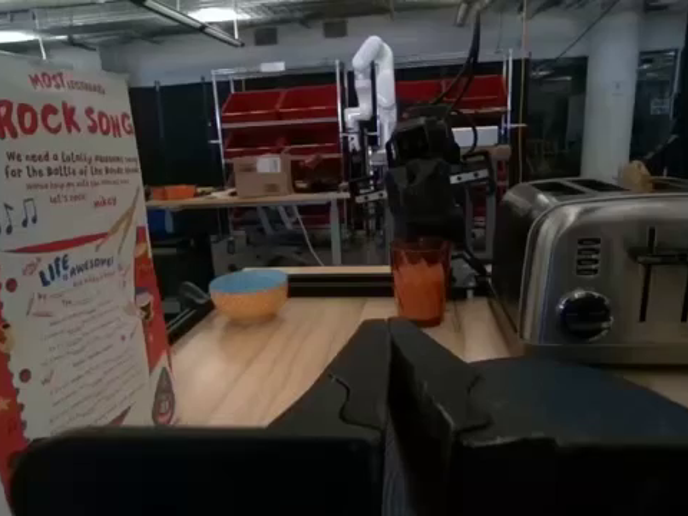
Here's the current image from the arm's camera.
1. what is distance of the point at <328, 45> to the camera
203.6 inches
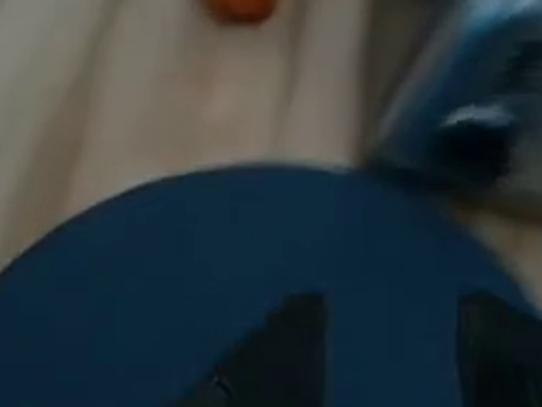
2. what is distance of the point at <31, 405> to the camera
14.4 inches
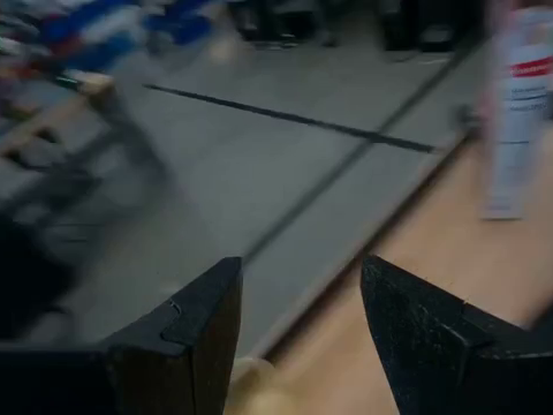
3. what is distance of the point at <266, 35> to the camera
169.8 inches
